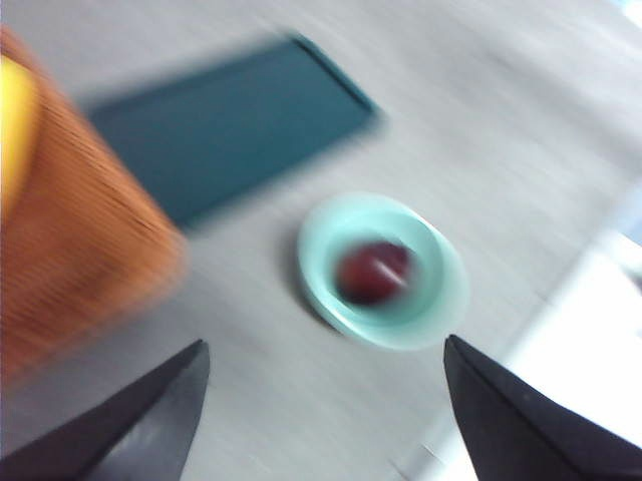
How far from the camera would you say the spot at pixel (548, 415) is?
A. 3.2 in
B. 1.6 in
A
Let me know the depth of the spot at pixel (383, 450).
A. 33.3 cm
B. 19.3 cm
A
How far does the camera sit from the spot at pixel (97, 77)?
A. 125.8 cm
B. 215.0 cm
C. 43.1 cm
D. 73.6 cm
C
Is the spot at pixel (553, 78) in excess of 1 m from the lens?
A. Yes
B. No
B
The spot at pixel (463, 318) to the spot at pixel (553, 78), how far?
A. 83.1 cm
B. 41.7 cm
B
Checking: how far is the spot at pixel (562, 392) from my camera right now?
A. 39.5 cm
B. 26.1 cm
A
